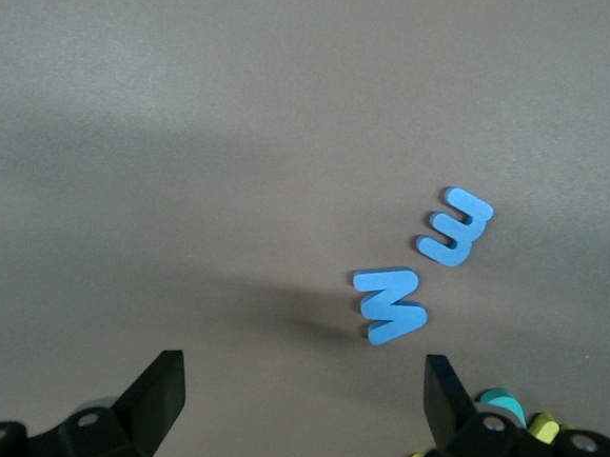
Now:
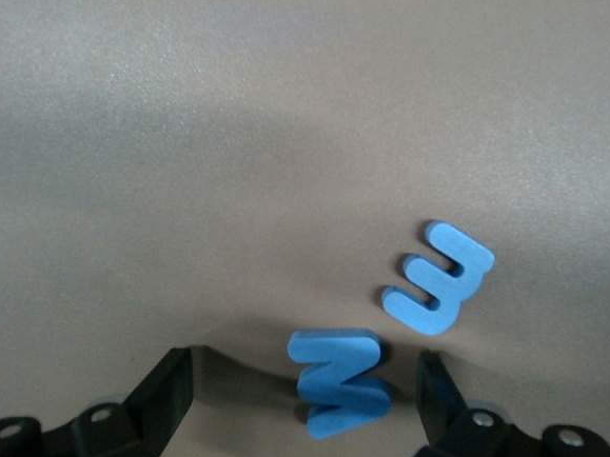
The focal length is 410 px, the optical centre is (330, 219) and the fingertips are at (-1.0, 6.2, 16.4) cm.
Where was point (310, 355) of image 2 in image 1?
[369, 285]
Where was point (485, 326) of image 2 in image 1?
[489, 259]
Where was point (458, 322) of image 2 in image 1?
[471, 256]
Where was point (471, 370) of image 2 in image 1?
[481, 290]
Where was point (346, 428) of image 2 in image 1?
[396, 335]
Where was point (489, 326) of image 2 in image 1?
[492, 259]
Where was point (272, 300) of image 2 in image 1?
[330, 252]
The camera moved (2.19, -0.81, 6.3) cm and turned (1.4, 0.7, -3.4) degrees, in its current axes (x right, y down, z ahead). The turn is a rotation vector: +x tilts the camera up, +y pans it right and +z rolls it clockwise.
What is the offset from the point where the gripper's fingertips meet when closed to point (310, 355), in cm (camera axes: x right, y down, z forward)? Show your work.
Same point in image 1: (369, 285)
Lens distortion: small
With the camera's turn undone = (369, 285) rotated by (-1.4, -0.7, 3.4) degrees = (360, 297)
Disparity in y = 297 - 355 = -58 px
Pixels from centre = 297 - 219 = 78 px
Depth = (focal length × move down - pixels from centre × move ahead) / disparity = (410 × (-0.81) - 78 × 6.3) / (-58) = (-332.1 - 491.4) / (-58) = -823.5 / (-58) = 14.2 cm
Right of the camera = (x - centre x) × depth / focal length = (310 - 330) × 14.2 / 410 = -0.7 cm
Down from the camera = (y - centre y) × depth / focal length = (355 - 219) × 14.2 / 410 = 4.7 cm
Offset = (right, down, depth) - fingertips = (-0.7, 4.7, 14.2) - (-1.0, 6.2, 16.4) = (0.3, -1.5, -2.2) cm
Between the fingers? maybe
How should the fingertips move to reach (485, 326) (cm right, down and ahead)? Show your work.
Same point in image 1: (489, 259)
Lens distortion: small
With the camera's turn undone = (489, 259) rotated by (-1.4, -0.7, 3.4) degrees = (481, 278)
Disparity in y = 278 - 326 = -48 px
Pixels from centre = 278 - 219 = 59 px
Depth = (focal length × move down - pixels from centre × move ahead) / disparity = (410 × (-0.81) - 59 × 6.3) / (-48) = (-332.1 - 371.7) / (-48) = -703.8 / (-48) = 14.7 cm
Right of the camera = (x - centre x) × depth / focal length = (485 - 330) × 14.7 / 410 = 5.6 cm
Down from the camera = (y - centre y) × depth / focal length = (326 - 219) × 14.7 / 410 = 3.8 cm
Offset = (right, down, depth) - fingertips = (5.6, 3.8, 14.7) - (-1.0, 6.2, 16.4) = (6.6, -2.4, -1.7) cm
Between the fingers? no
